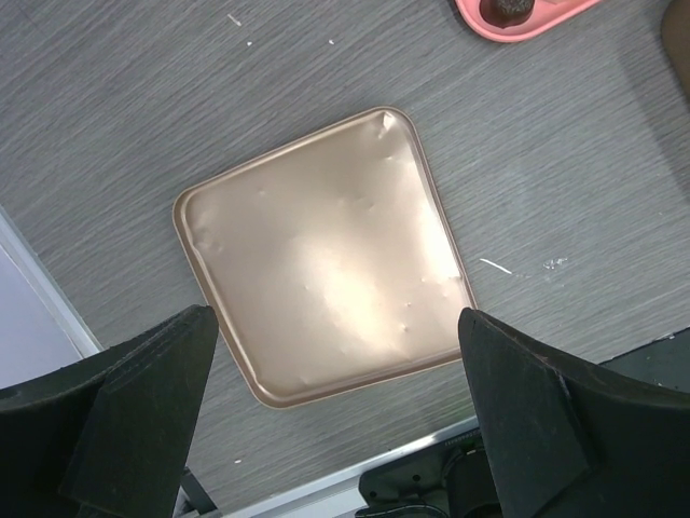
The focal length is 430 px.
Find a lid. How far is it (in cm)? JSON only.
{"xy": [323, 259], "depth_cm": 31.1}
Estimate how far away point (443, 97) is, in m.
0.273
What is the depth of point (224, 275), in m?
0.325
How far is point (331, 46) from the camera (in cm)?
27.5
